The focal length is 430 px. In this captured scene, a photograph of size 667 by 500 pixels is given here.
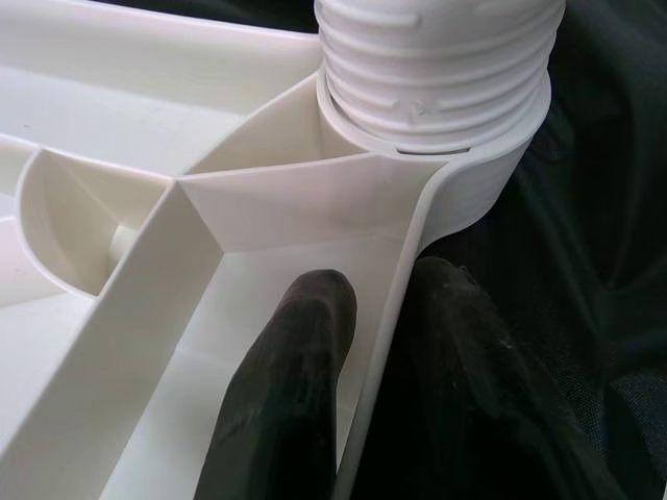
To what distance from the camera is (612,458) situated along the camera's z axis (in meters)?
0.09

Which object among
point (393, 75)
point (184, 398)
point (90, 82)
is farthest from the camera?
point (90, 82)

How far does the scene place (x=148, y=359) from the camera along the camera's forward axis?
0.12 m

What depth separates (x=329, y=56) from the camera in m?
0.09

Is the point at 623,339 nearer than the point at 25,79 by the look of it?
Yes

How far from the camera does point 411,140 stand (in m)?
0.10

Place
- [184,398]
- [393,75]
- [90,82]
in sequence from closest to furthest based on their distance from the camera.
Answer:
[393,75] → [184,398] → [90,82]

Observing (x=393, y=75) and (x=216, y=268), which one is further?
(x=216, y=268)

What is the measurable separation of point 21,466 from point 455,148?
111 mm

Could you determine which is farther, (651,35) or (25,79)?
(25,79)

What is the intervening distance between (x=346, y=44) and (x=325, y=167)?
3.1cm

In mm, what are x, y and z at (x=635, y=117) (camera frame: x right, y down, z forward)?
(88, -39, 123)

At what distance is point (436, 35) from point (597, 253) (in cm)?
7.4

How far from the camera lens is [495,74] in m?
0.08

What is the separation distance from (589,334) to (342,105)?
0.08 metres

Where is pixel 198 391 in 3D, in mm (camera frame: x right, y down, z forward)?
(-39, 40, 118)

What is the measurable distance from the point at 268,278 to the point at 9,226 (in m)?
0.08

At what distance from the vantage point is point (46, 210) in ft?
0.41

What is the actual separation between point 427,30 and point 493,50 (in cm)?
1.3

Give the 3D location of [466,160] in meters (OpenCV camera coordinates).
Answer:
(0.029, -0.019, 0.093)

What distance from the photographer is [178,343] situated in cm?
12.7

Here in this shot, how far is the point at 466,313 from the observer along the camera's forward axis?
0.07m

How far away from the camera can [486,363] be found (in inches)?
2.39
